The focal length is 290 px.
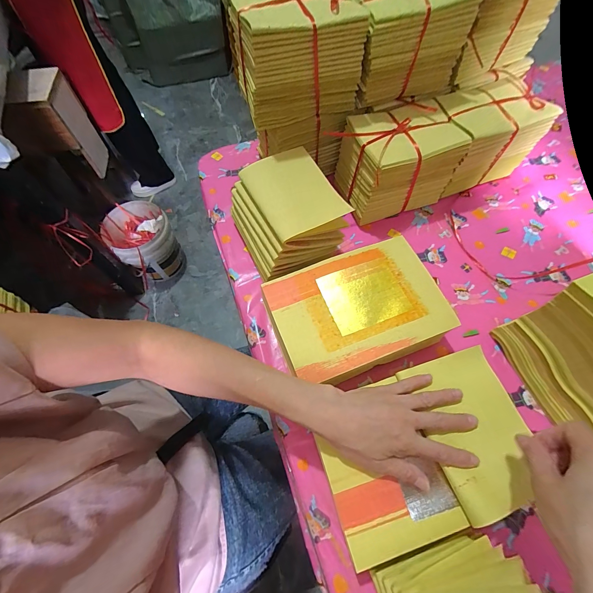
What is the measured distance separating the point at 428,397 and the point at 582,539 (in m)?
0.159

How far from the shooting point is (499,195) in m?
0.559

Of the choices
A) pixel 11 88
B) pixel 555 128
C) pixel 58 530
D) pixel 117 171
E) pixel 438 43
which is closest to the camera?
pixel 58 530

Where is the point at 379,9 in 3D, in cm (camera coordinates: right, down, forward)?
(10.7, -36.9, 37.5)

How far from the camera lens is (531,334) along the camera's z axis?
38.7 centimetres

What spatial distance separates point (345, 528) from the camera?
0.300m

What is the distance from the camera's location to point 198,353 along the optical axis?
319 millimetres

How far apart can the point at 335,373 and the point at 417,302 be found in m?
0.153

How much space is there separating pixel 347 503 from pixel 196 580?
245 mm

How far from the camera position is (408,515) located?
304mm

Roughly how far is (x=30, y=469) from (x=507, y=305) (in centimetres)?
59.3

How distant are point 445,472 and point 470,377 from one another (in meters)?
0.114

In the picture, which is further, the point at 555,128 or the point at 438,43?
the point at 555,128

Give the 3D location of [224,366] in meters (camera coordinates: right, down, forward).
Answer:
(-0.078, 0.076, 0.315)

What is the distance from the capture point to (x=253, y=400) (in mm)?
306

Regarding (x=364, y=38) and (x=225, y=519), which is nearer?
(x=364, y=38)

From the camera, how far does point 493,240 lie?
518mm

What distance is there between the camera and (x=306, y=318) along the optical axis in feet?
1.280

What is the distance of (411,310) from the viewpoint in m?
0.396

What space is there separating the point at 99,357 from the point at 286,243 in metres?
0.244

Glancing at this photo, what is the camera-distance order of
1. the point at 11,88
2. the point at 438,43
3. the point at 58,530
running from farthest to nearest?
1. the point at 11,88
2. the point at 438,43
3. the point at 58,530

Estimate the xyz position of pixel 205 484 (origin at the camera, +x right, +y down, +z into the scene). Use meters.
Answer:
(-0.131, 0.270, 0.420)

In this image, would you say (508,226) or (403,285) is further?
(508,226)
